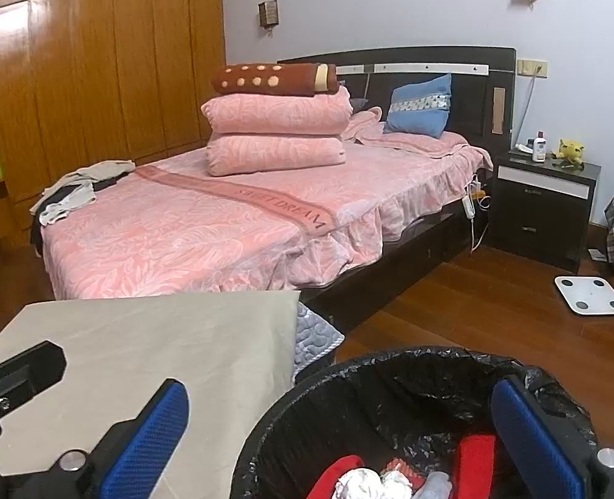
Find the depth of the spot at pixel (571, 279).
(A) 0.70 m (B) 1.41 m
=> B
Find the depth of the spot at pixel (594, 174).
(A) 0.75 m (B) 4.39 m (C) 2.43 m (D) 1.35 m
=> D
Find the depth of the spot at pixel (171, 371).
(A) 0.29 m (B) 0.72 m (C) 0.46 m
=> C
